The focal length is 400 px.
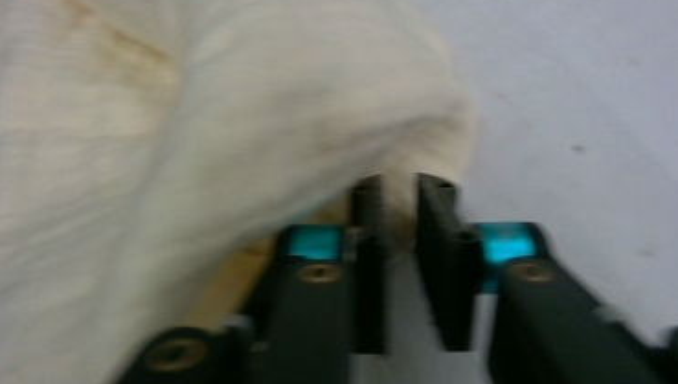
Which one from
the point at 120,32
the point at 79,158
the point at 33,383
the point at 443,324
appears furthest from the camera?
the point at 120,32

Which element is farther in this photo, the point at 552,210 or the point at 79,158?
the point at 79,158

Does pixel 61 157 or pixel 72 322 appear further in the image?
pixel 61 157

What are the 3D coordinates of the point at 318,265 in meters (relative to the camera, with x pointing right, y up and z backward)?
(-0.003, -0.013, -0.071)

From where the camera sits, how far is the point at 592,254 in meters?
0.100

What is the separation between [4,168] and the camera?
13.8 cm

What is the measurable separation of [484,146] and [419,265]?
4.6cm

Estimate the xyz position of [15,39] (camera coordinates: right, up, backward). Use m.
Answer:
(-0.131, 0.062, -0.168)

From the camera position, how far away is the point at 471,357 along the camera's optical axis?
0.093 metres

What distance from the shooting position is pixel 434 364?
97 mm

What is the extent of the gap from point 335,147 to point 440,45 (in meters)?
0.052

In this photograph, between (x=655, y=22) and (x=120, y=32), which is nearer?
(x=655, y=22)

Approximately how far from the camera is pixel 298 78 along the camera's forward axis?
119mm

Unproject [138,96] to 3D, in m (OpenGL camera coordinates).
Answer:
(-0.069, 0.033, -0.140)

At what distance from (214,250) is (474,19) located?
11.1 centimetres

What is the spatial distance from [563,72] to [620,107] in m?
0.019

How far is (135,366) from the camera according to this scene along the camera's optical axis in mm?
55

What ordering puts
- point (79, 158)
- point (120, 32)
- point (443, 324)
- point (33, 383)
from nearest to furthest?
point (443, 324), point (33, 383), point (79, 158), point (120, 32)

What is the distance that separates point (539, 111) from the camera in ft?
0.382

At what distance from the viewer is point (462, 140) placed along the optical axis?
10.3 cm

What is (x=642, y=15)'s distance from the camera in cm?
12.2

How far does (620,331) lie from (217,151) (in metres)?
0.099

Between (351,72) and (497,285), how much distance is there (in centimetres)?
7.4
